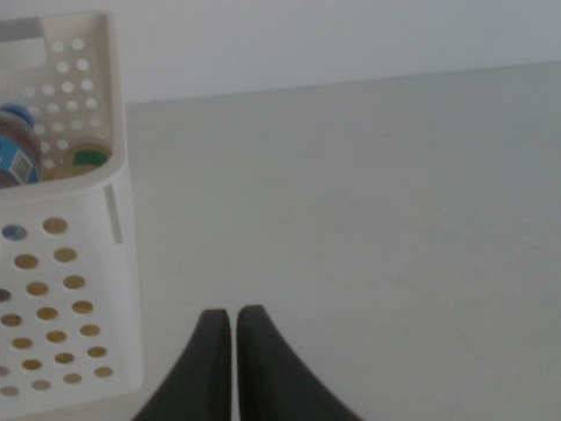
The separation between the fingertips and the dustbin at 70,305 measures 141 millimetres.
